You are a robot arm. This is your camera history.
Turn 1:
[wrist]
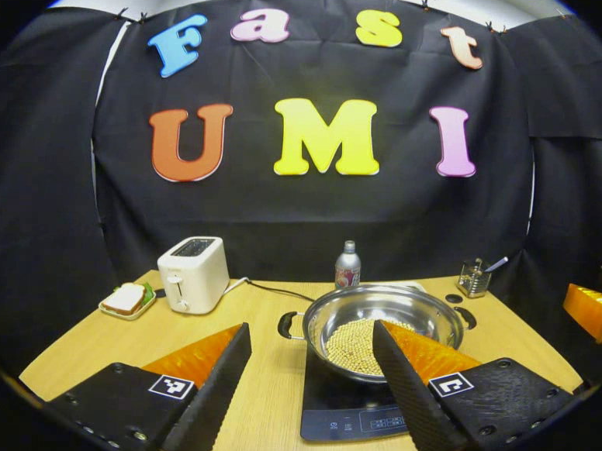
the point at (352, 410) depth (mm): 229
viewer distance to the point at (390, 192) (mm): 741
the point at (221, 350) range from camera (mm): 104
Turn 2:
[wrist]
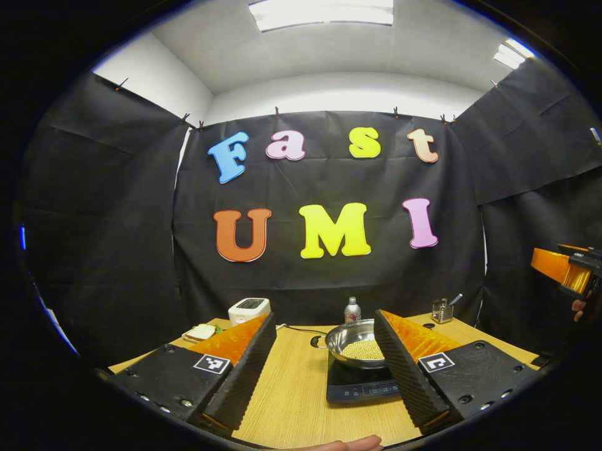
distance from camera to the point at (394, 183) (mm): 930
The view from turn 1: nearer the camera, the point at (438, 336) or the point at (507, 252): point at (438, 336)
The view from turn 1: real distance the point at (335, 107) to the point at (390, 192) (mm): 351
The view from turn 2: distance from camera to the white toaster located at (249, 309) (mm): 628
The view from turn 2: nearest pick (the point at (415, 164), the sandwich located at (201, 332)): sandwich located at (201, 332)
